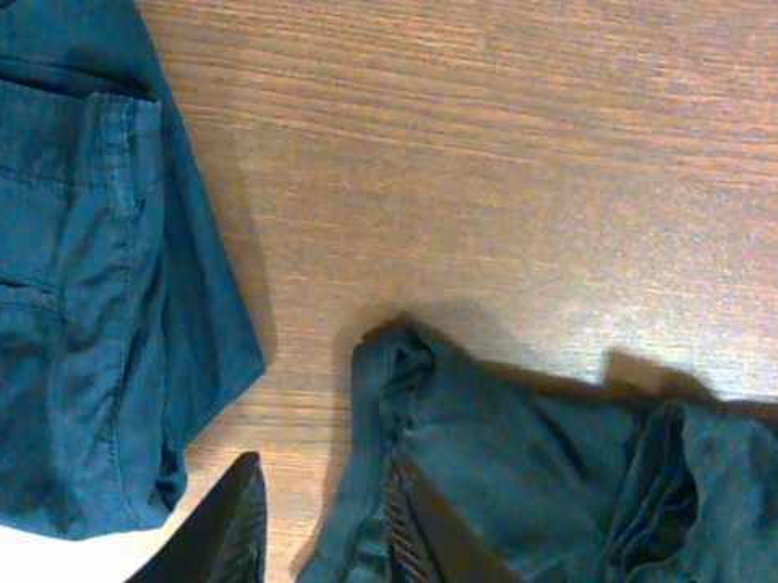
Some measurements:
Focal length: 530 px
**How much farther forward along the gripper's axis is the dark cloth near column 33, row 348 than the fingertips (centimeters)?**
Roughly 15.6 centimeters

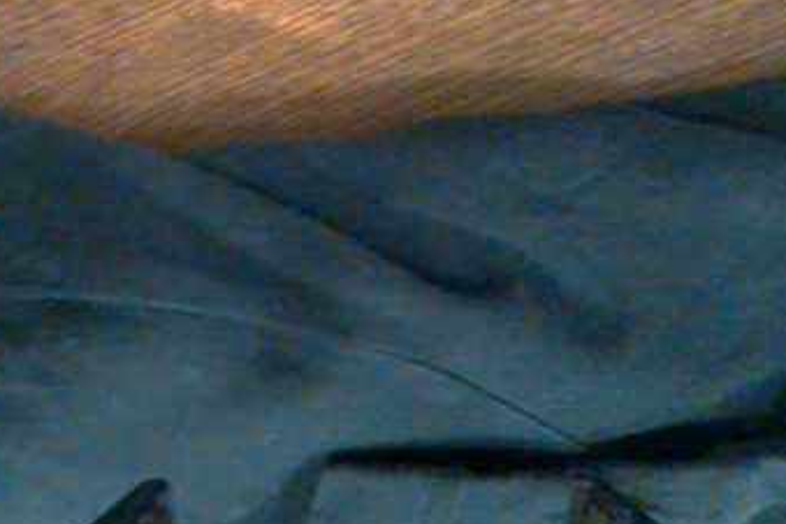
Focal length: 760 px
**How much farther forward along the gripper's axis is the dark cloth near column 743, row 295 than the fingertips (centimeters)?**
Roughly 5.1 centimeters

